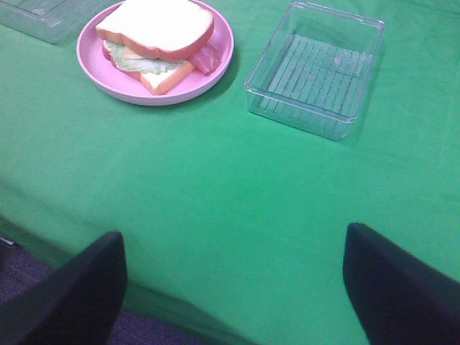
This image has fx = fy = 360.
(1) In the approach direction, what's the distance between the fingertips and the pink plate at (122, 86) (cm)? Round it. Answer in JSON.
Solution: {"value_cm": 36}
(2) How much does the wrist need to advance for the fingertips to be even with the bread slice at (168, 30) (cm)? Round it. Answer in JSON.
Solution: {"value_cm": 39}
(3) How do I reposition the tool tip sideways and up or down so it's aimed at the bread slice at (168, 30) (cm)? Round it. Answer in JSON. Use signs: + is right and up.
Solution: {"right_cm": -7, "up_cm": 6}
